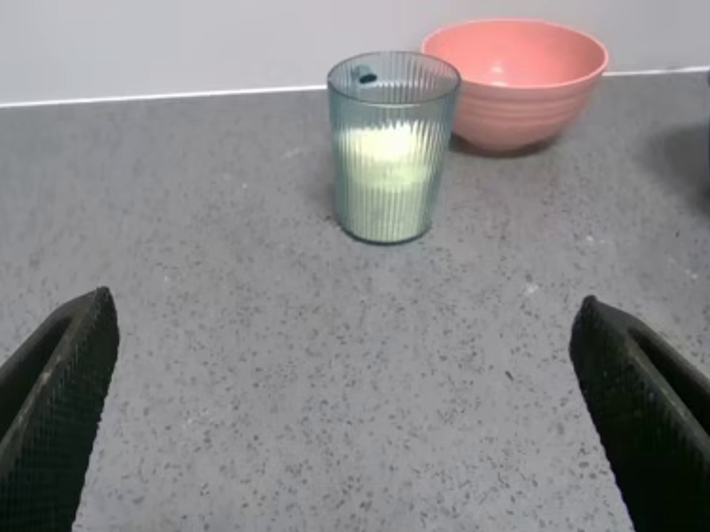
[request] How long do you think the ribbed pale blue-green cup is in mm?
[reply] 130
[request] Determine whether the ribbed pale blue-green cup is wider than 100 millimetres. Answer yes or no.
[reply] No
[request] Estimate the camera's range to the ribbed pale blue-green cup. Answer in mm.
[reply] 420
